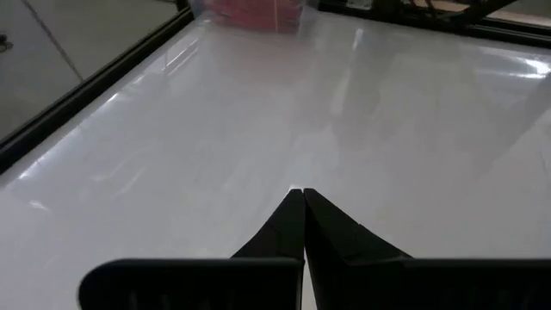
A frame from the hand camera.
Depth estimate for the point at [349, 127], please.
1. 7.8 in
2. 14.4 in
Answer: 2
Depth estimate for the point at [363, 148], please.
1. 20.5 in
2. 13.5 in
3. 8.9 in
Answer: 2
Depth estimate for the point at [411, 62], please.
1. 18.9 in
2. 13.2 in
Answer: 1
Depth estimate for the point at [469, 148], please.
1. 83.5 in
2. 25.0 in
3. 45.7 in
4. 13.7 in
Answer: 4
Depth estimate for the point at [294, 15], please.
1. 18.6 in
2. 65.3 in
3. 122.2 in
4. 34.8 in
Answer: 1
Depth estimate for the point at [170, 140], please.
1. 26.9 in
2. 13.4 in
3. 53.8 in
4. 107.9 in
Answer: 2
